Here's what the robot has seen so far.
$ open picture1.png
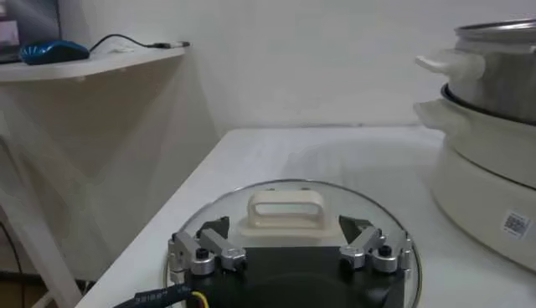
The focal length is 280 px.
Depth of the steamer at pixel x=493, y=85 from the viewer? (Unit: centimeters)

25.2 cm

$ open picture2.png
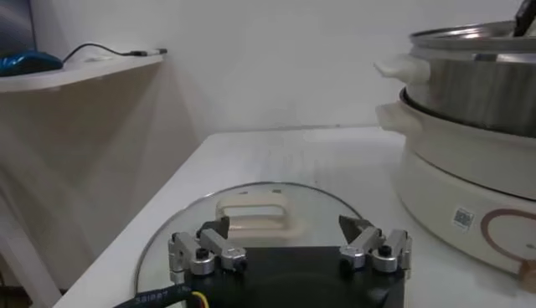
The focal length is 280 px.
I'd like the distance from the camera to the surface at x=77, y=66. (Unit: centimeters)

50.6 cm

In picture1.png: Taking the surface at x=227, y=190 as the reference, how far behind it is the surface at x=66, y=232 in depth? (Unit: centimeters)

56.2 cm

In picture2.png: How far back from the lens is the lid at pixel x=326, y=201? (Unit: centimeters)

40.4 cm

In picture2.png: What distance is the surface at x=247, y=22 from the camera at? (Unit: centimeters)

62.2 cm

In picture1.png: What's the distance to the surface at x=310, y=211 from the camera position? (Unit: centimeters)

31.3 cm

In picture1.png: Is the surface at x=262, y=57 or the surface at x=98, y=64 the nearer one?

the surface at x=98, y=64

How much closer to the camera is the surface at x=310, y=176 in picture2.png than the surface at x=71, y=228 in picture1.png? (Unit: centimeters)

51.2 cm

